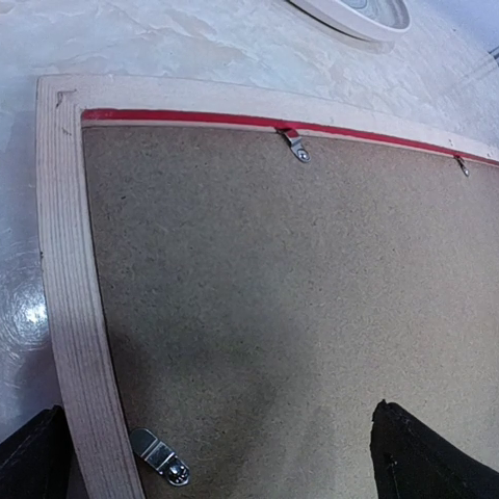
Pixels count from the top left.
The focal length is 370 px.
> is the small metal clip at pixel (152, 449) more right than the gripper fingers
no
